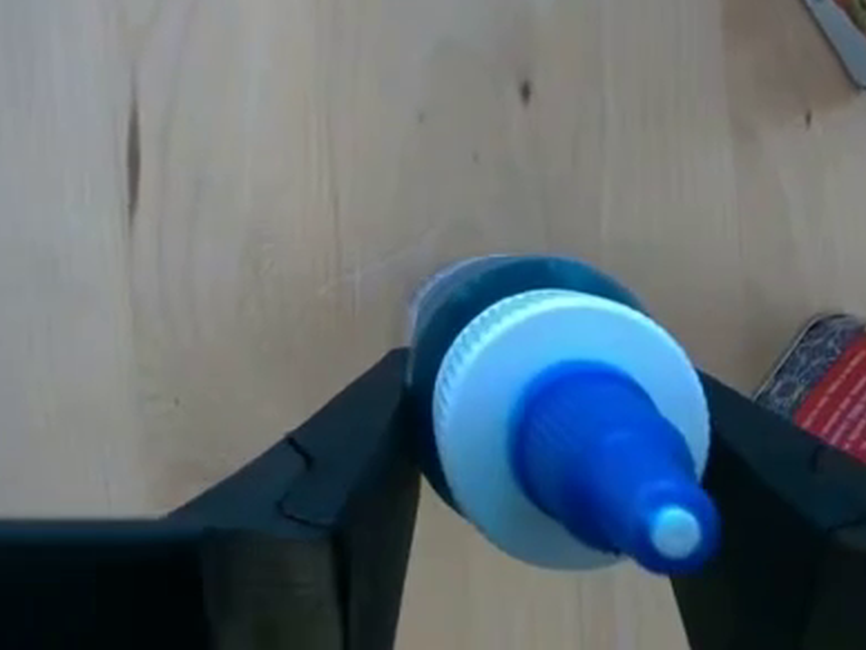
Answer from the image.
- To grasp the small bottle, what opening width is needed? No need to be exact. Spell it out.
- Thirty-three millimetres
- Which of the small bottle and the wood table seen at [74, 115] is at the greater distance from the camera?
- The wood table
